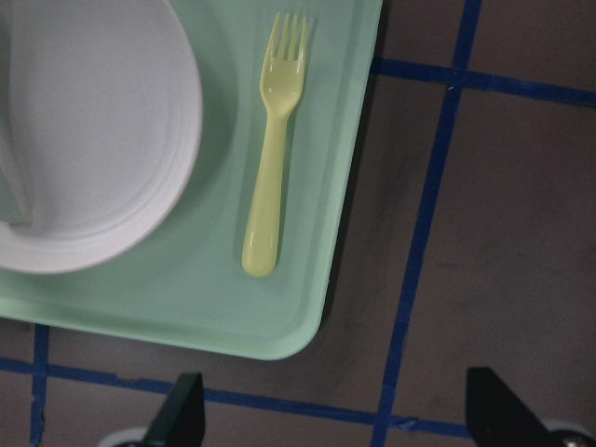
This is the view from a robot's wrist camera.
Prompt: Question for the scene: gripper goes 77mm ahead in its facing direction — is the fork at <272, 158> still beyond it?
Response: Yes

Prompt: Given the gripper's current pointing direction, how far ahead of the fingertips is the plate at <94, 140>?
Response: Around 114mm

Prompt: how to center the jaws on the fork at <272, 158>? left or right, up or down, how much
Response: Left 30mm, then up 87mm

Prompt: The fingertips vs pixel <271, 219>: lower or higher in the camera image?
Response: Lower

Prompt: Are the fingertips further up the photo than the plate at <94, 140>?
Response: No

